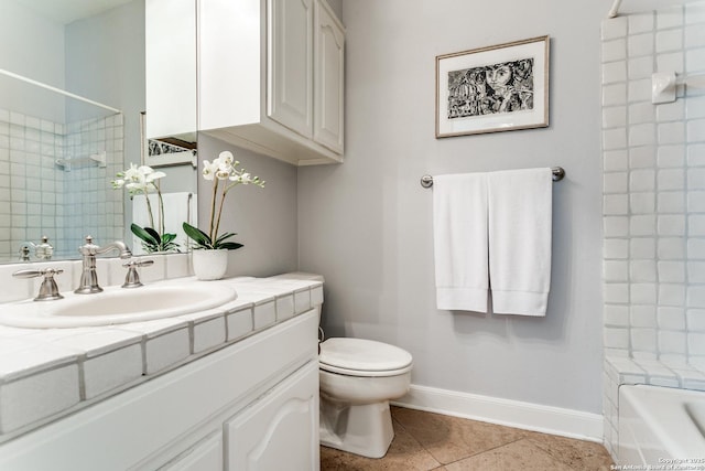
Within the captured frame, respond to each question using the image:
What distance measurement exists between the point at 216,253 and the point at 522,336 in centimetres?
147

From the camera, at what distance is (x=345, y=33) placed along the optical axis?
1.92 m

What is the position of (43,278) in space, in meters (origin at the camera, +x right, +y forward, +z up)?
(-0.80, 0.85, -0.11)

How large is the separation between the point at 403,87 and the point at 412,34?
28 cm

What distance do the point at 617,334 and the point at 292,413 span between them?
57.6 inches

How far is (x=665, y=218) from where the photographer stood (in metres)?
1.41

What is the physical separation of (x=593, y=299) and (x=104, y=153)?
80.5 inches

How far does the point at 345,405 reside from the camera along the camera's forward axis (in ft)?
4.85

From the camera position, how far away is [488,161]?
5.49ft

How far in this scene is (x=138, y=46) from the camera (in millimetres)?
1195

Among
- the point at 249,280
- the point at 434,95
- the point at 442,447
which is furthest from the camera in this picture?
the point at 434,95

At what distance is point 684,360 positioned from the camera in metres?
1.38

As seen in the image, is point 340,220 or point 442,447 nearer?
point 442,447

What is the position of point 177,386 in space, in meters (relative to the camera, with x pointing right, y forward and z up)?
(-0.31, 0.59, -0.27)

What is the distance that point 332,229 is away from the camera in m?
1.98

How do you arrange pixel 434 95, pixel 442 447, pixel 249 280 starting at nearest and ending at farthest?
pixel 249 280 → pixel 442 447 → pixel 434 95

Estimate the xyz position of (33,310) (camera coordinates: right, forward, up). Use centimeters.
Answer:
(-66, 68, -16)

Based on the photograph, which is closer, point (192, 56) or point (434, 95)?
point (192, 56)

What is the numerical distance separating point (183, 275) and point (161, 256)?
4.7 inches

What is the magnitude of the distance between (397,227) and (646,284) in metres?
1.14

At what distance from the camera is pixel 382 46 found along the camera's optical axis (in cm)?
186

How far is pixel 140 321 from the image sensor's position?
2.01 feet

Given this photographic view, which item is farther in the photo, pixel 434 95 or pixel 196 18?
pixel 434 95
